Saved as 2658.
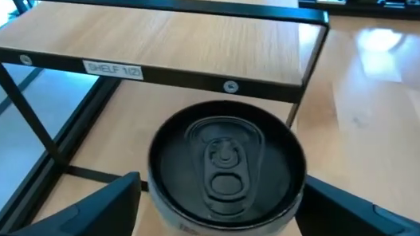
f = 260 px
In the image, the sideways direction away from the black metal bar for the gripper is left.
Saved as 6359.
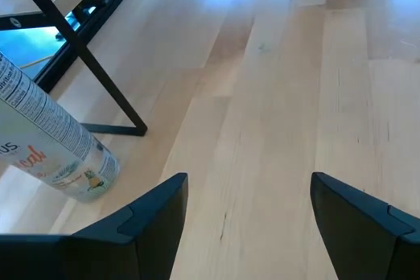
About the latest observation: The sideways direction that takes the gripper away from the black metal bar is right.
